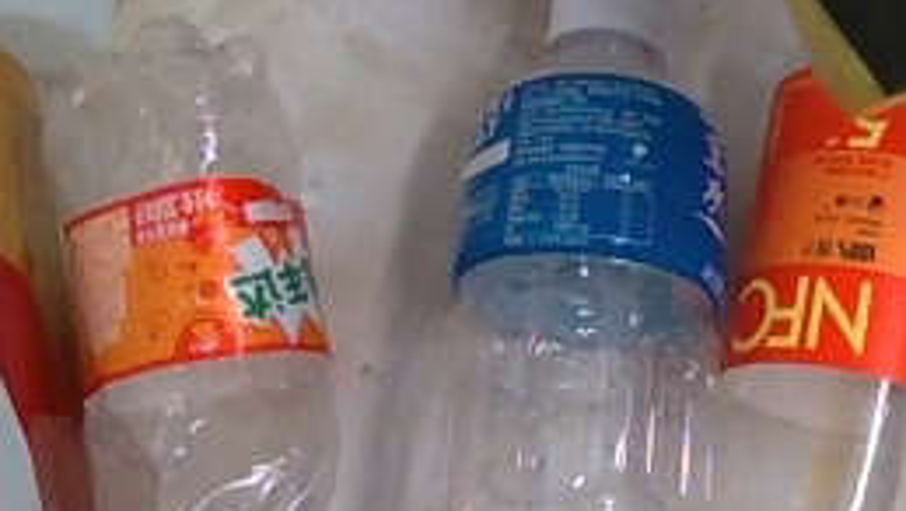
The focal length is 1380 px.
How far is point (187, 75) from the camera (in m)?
0.323
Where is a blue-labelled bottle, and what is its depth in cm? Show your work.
Location: (592, 243)
Edges: (455, 289), (721, 298)
Size in pixels = √((721 − 455)² + (298 − 289)²) = 266 px
True size ≈ 6.1 cm
Distance = focal length × true size / size in pixels = 1380 × 6.1 / 266 = 31.6 cm
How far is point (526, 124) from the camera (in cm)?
31.6
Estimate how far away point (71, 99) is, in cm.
33.4
